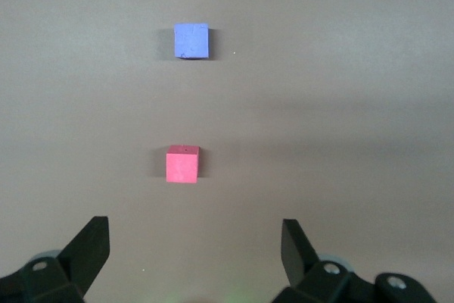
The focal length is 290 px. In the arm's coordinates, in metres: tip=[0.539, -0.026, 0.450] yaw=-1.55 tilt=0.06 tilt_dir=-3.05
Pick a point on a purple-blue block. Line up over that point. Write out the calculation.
Purple-blue block: at (191, 35)
Where the gripper would land: (208, 122)
Error right in the image ≈ -0.028 m
Error up in the image ≈ 0.167 m
Image right, in the arm's axes = (cos(yaw), sin(yaw)) = (cos(-1.55), sin(-1.55)) = (0.021, -1.000)
Image up, in the arm's axes = (-sin(yaw), cos(yaw)) = (1.000, 0.021)
Move = error right × image right + error up × image up = -0.028 × (0.021, -1.000) + 0.167 × (1.000, 0.021) = (0.166, 0.032) m
New position = tip + move = (0.539, -0.026) + (0.166, 0.032) = (0.705, 0.006) m
Length of the move = √(0.166² + 0.032²) = 0.169 m
Lined up already (within 0.02 m)? 0.169 ≥ 0.02, so no
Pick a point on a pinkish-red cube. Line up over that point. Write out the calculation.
Pinkish-red cube: at (182, 157)
Where the gripper would land: (208, 122)
Error right in the image ≈ -0.050 m
Error up in the image ≈ -0.058 m
Image right, in the arm's axes = (cos(yaw), sin(yaw)) = (cos(-1.55), sin(-1.55)) = (0.021, -1.000)
Image up, in the arm's axes = (-sin(yaw), cos(yaw)) = (1.000, 0.021)
Move = error right × image right + error up × image up = -0.050 × (0.021, -1.000) + (-0.058) × (1.000, 0.021) = (-0.059, 0.049) m
New position = tip + move = (0.539, -0.026) + (-0.059, 0.049) = (0.480, 0.023) m
Length of the move = √((-0.059)² + 0.049²) = 0.077 m
Lined up already (within 0.02 m)? 0.077 ≥ 0.02, so no
